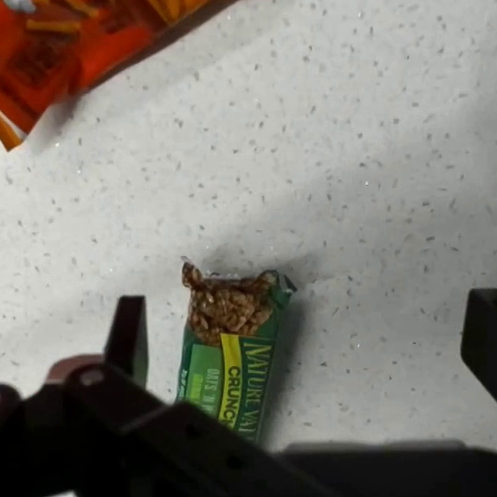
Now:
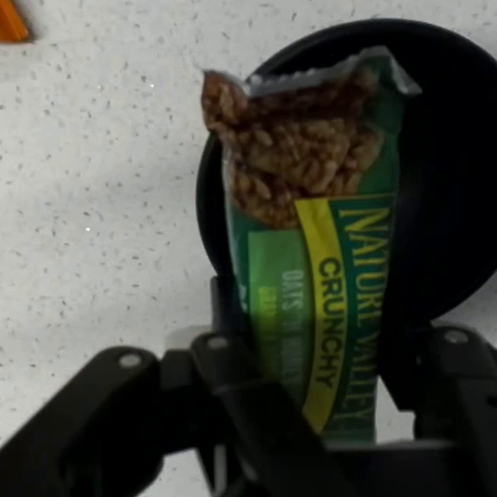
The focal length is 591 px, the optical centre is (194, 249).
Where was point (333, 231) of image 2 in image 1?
moved
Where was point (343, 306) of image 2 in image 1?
moved
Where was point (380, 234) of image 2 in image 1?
moved
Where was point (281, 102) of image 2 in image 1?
moved
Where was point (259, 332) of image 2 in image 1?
moved
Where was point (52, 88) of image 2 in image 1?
[308, 30]
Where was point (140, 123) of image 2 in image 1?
[410, 42]
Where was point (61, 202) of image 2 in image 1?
[333, 158]
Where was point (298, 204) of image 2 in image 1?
moved
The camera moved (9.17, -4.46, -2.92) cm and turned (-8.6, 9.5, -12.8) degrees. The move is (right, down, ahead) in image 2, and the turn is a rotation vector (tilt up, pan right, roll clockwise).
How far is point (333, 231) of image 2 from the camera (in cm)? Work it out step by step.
Match in image 1: it moved, so can't triangulate
Estimated depth ≈ 13.9 cm
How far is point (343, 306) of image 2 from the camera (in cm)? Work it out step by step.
Match in image 1: it moved, so can't triangulate
Estimated depth ≈ 14.3 cm
